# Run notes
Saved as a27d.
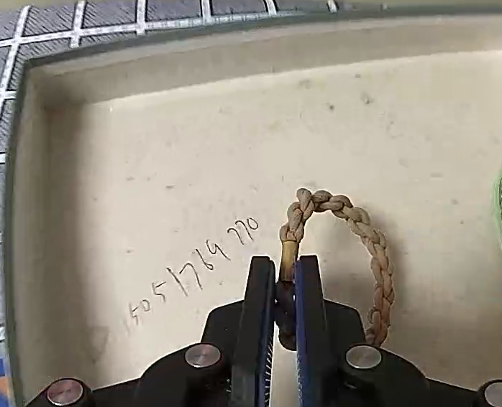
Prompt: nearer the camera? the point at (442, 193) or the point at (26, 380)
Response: The point at (26, 380)

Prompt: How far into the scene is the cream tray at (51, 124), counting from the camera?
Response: 0.189 metres

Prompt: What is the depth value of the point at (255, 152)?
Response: 0.191 metres

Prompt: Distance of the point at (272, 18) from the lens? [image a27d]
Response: 0.197 metres

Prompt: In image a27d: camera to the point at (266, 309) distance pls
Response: 0.102 metres

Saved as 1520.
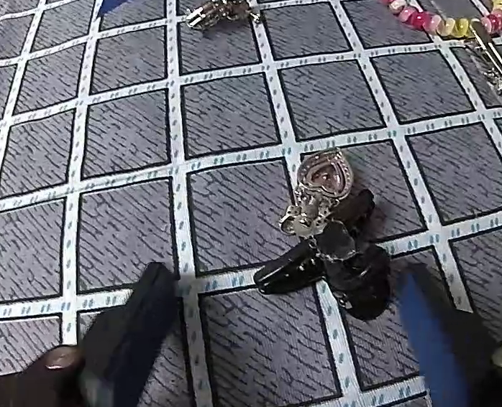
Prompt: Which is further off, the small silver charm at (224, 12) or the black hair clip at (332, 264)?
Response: The small silver charm

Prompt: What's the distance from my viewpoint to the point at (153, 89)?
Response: 0.171 metres

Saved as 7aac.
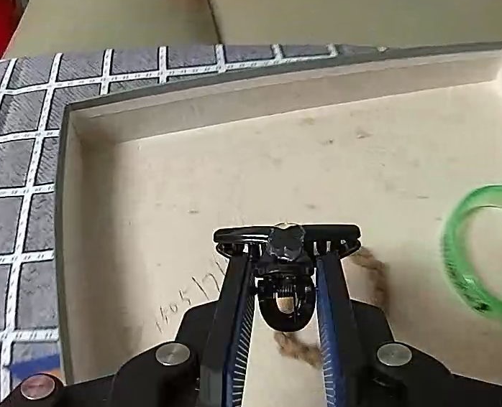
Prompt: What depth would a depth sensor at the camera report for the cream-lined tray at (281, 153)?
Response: 0.237 metres

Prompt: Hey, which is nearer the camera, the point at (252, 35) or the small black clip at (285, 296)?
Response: The small black clip at (285, 296)

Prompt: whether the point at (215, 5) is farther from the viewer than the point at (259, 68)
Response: Yes

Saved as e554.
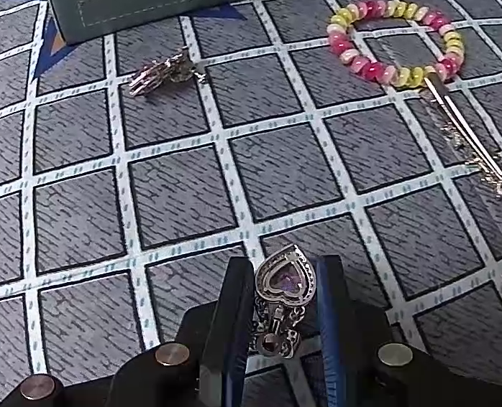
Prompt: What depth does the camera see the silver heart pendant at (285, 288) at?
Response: 0.122 metres

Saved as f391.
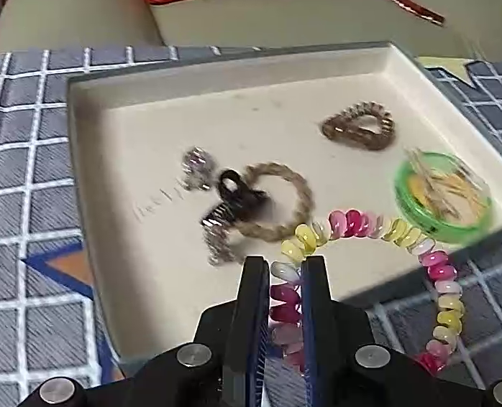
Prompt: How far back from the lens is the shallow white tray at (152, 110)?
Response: 0.324 metres

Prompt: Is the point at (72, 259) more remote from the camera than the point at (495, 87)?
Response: No

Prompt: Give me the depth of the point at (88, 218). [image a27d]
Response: 0.170 metres

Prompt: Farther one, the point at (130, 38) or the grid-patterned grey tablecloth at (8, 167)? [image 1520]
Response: The point at (130, 38)

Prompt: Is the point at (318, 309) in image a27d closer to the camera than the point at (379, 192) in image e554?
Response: Yes

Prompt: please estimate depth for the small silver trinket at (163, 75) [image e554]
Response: 0.176 metres

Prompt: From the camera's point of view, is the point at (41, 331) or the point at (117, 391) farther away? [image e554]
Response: The point at (41, 331)

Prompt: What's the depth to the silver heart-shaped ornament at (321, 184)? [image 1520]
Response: 0.140 metres

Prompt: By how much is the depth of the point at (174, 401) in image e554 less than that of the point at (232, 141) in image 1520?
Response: 0.082 metres

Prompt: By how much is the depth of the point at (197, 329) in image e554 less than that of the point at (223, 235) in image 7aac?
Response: 0.047 metres

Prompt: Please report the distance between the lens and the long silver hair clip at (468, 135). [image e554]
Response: 0.166 metres

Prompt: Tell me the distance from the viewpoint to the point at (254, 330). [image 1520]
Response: 0.122 metres

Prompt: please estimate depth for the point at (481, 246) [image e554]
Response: 0.147 metres

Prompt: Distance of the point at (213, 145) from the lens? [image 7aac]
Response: 0.239 metres

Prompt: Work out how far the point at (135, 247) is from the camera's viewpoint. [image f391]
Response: 0.247 metres

